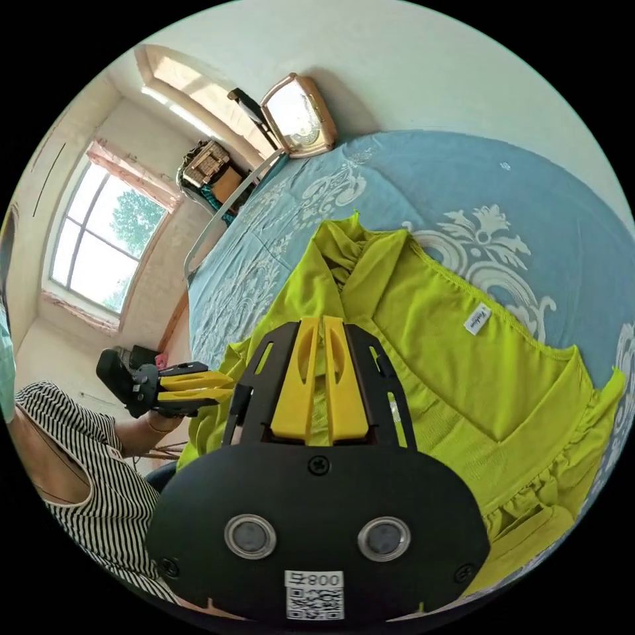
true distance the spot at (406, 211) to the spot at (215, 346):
60.3cm
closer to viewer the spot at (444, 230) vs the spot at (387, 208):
the spot at (444, 230)
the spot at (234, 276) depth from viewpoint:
62.2cm
